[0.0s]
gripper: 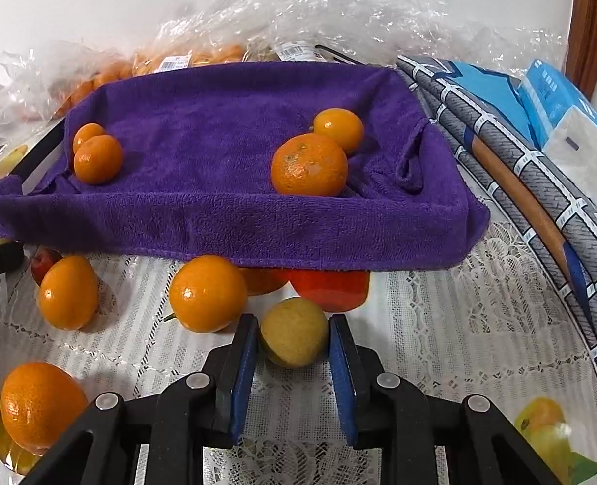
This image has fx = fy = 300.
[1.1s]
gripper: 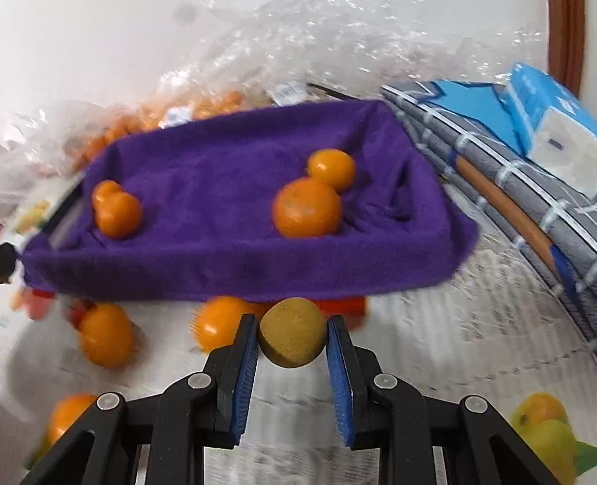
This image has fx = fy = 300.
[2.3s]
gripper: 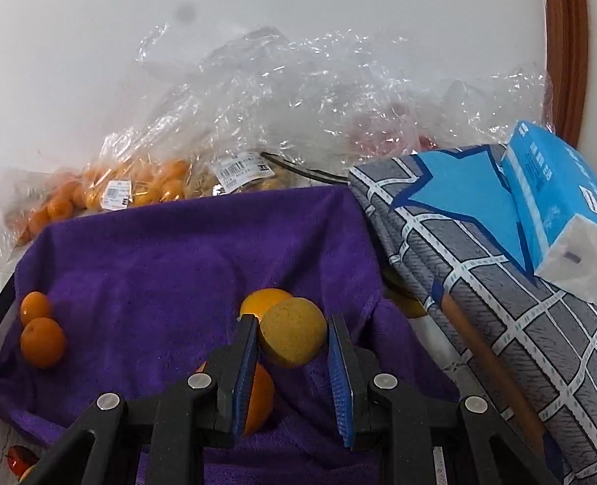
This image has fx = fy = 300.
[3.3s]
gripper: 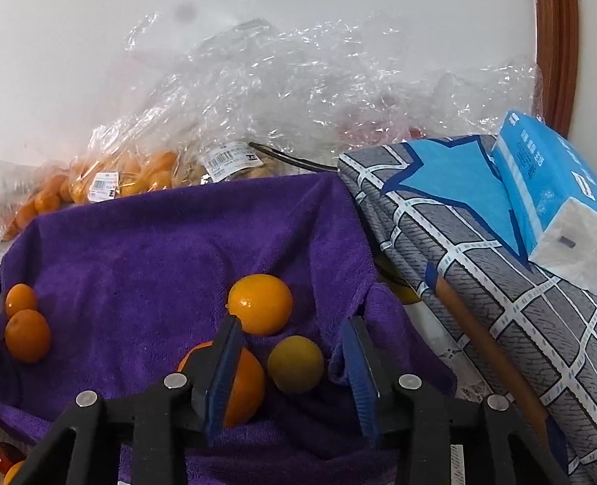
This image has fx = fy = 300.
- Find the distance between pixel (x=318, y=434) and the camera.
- Its depth is about 11.5 cm.
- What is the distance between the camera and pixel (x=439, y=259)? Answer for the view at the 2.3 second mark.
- 14.9 cm, roughly.
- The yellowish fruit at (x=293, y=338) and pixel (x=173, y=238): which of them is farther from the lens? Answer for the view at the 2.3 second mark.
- Pixel (x=173, y=238) is more distant.
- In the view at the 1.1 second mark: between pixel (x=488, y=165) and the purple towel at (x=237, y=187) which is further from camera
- the purple towel at (x=237, y=187)
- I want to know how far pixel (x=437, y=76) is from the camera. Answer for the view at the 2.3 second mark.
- It's 32.7 cm away.
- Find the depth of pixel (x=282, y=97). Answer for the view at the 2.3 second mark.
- 31.5 cm from the camera.
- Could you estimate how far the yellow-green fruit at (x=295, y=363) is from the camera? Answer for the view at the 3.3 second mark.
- It's about 12.6 cm away.
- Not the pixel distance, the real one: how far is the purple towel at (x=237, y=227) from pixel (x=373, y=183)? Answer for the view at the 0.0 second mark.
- Roughly 8.9 cm.
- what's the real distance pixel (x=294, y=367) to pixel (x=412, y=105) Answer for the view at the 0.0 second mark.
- My estimate is 19.1 cm.
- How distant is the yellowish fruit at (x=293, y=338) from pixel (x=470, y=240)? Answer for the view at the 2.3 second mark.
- Around 12.8 cm.
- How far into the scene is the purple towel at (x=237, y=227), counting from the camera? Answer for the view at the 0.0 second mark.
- Somewhere near 13.1 cm.
